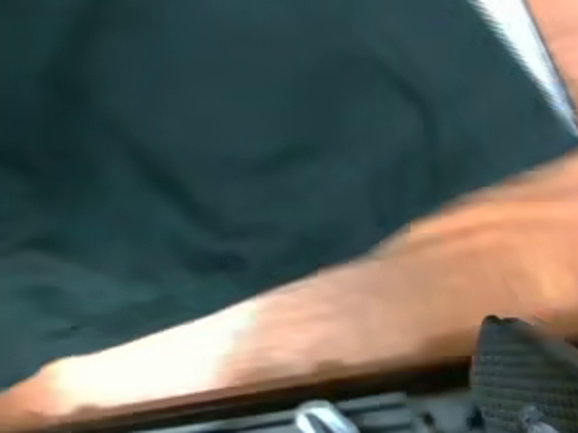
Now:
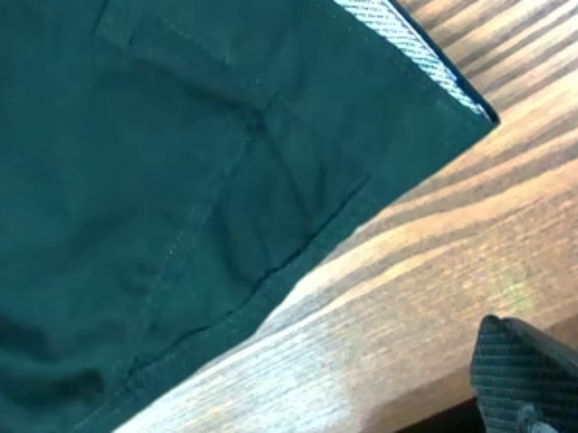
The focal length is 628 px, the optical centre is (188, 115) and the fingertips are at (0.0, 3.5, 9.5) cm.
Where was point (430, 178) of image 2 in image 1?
[527, 173]
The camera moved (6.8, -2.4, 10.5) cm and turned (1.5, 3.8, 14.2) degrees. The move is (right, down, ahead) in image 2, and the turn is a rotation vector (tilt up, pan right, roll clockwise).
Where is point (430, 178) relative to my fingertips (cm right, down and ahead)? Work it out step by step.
Same point in image 1: (527, 173)
Lens distortion: small
Without the rotation = (527, 173) rotated by (-1.5, -3.8, -14.2) degrees = (481, 110)
Disparity in y = 110 - 178 = -68 px
Pixels from centre = 110 - 115 = -5 px
Depth = (focal length * move down - pixels from centre * move ahead) / disparity = (628 * (-2.4) - (-5) * 10.5) / (-68) = (-1507.2 - (-52.5)) / (-68) = -1454.7 / (-68) = 21.4 cm
Right of the camera = (x - centre x) * depth / focal length = (430 - 188) * 21.4 / 628 = 8.2 cm
Down from the camera = (y - centre y) * depth / focal length = (178 - 115) * 21.4 / 628 = 2.1 cm
Offset = (right, down, depth) - fingertips = (8.2, 2.1, 21.4) - (0.0, 3.5, 9.5) = (8.2, -1.4, 11.9) cm
Would closing now pinch that exact spot? no
